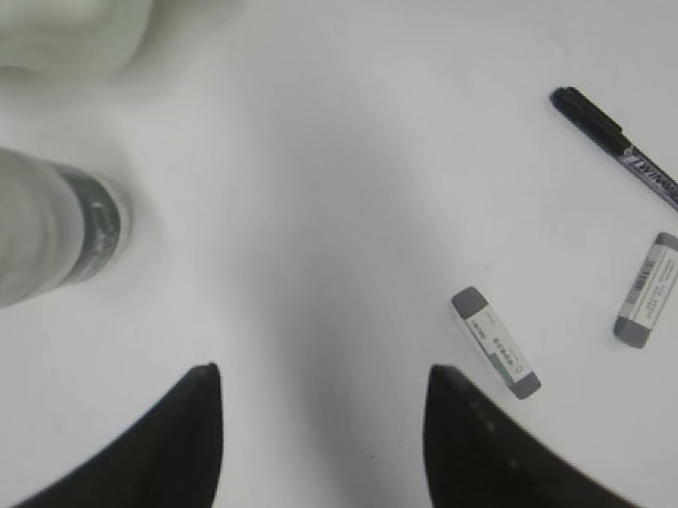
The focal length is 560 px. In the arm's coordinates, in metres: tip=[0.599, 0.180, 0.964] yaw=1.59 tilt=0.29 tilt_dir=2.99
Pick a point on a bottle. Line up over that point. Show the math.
Bottle: pixel (33, 226)
Going straight down, the gripper lands at: (299, 286)
Gap right in the picture: about -0.086 m
Gap up in the picture: about 0.036 m
Picture right, in the arm's axes = (cos(yaw), sin(yaw)) = (cos(1.59), sin(1.59)) = (-0.019, 1.000)
Picture up, in the arm's axes = (-sin(yaw), cos(yaw)) = (-1.000, -0.019)
Move = gap right * picture right + gap up * picture up = -0.086 * (-0.019, 1.000) + 0.036 * (-1.000, -0.019) = (-0.034, -0.087) m
Target = tip + move = (0.599, 0.180) + (-0.034, -0.087) = (0.565, 0.093) m
Length of the move = sqrt((-0.034)^2 + (-0.087)^2) = 0.093 m
Lined up to begin with (within 0.02 m)? 0.093 >= 0.02, so no
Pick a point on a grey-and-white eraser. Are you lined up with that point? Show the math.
Grey-and-white eraser: pixel (496, 341)
Going straight down, the gripper lands at: (299, 286)
Gap right in the picture: about 0.109 m
Gap up in the picture: about -0.030 m
Picture right, in the arm's axes = (cos(yaw), sin(yaw)) = (cos(1.59), sin(1.59)) = (-0.019, 1.000)
Picture up, in the arm's axes = (-sin(yaw), cos(yaw)) = (-1.000, -0.019)
Move = gap right * picture right + gap up * picture up = 0.109 * (-0.019, 1.000) + (-0.030) * (-1.000, -0.019) = (0.028, 0.110) m
Target = tip + move = (0.599, 0.180) + (0.028, 0.110) = (0.627, 0.290) m
Length of the move = sqrt(0.028^2 + 0.110^2) = 0.114 m
Lined up (within 0.02 m)? 0.114 >= 0.02, so no
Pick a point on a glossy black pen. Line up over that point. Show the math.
Glossy black pen: pixel (575, 106)
Going straight down, the gripper lands at: (299, 286)
Gap right in the picture: about 0.145 m
Gap up in the picture: about 0.096 m
Picture right, in the arm's axes = (cos(yaw), sin(yaw)) = (cos(1.59), sin(1.59)) = (-0.019, 1.000)
Picture up, in the arm's axes = (-sin(yaw), cos(yaw)) = (-1.000, -0.019)
Move = gap right * picture right + gap up * picture up = 0.145 * (-0.019, 1.000) + 0.096 * (-1.000, -0.019) = (-0.099, 0.143) m
Target = tip + move = (0.599, 0.180) + (-0.099, 0.143) = (0.500, 0.323) m
Length of the move = sqrt((-0.099)^2 + 0.143^2) = 0.174 m
Lined up to begin with (within 0.02 m)? 0.174 >= 0.02, so no
